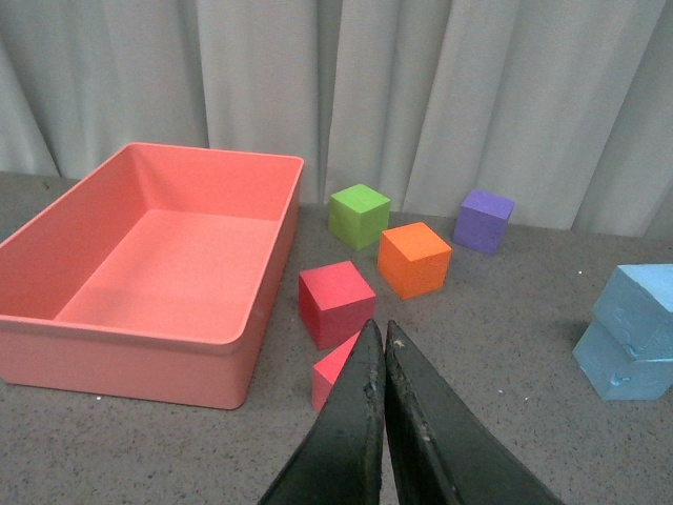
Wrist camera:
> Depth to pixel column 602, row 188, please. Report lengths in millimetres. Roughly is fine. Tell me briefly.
Somewhere near 627 mm.
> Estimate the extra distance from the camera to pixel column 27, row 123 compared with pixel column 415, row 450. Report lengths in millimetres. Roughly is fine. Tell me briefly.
Estimated 578 mm.
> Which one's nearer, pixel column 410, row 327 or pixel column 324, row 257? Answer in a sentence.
I'd say pixel column 410, row 327.
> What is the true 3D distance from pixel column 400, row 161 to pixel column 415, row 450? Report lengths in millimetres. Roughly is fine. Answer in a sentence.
I'd say 602 mm.
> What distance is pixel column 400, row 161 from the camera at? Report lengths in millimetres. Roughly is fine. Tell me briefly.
Looks like 638 mm.
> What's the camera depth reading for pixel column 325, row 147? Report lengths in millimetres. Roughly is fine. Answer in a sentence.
Pixel column 325, row 147 sits about 632 mm away.
